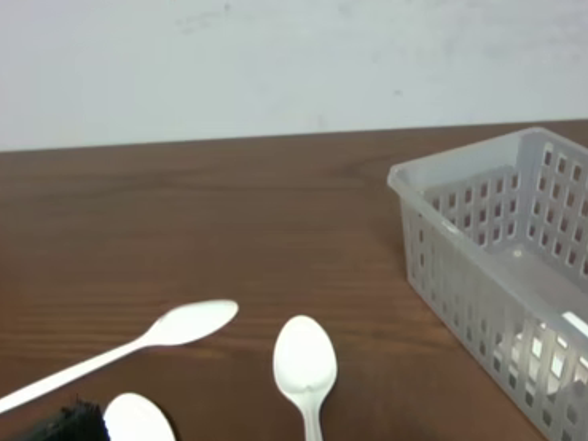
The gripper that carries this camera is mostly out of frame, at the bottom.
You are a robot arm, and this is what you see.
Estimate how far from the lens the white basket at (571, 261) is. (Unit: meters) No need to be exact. 0.37 meters.
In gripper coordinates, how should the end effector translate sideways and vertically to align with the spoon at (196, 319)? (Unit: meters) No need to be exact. Left: 0.10 meters, then down: 0.13 meters.
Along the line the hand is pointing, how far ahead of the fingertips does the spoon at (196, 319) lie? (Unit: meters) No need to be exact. 0.23 meters.
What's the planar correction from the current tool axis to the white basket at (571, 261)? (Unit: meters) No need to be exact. Right: 0.16 meters, then down: 0.10 meters.
